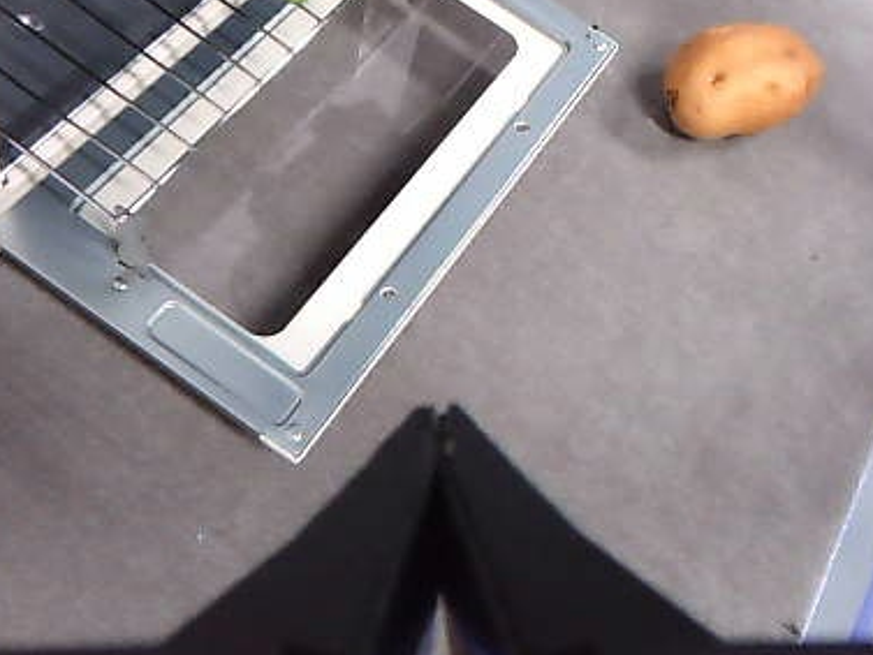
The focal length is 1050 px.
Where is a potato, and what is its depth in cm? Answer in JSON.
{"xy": [735, 79], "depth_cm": 57.2}
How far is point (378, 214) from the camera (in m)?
0.536
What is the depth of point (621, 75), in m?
0.620
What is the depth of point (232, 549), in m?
0.443
